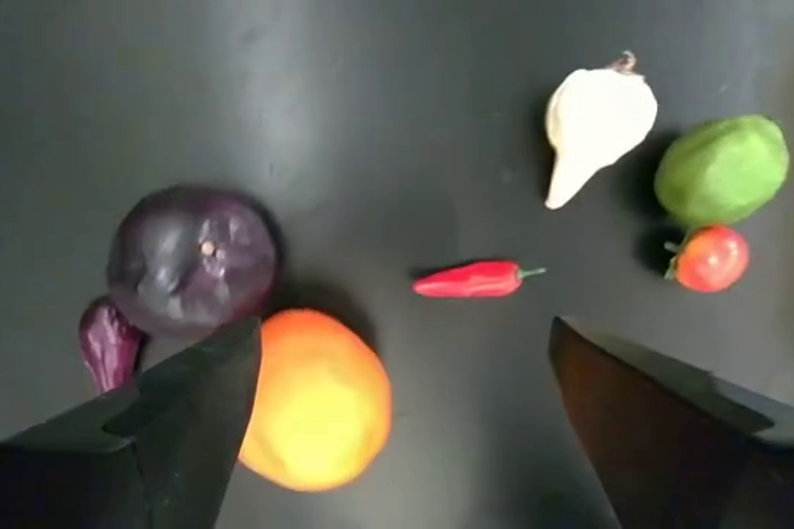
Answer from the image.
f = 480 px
what sideways move puts the gripper in line with the white garlic bulb at pixel (593, 125)? In cm, please.
=> 8.3 right
tool tip to the orange at pixel (315, 400), in tool frame
In cm, please.
=> 3.3 left, 5.8 down, 5.6 forward
Sideways adjustment for the round dark purple vegetable at pixel (193, 265)? In cm, please.
=> 8.1 left
Say the move that gets the fingers lined up with the green lime-like fruit at pixel (722, 169). In cm, please.
=> 14.0 right, 2.1 up
Gripper needs to go left or right to reach the tiny red chilli at pixel (475, 278)?
=> right
how far left-right is the little red tomato at pixel (710, 257) relative to the hand
In cm, please.
=> 14.4 right
At what distance from the camera does the round dark purple vegetable at pixel (193, 265) appear? In cm, please. Digits only.
=> 18.7
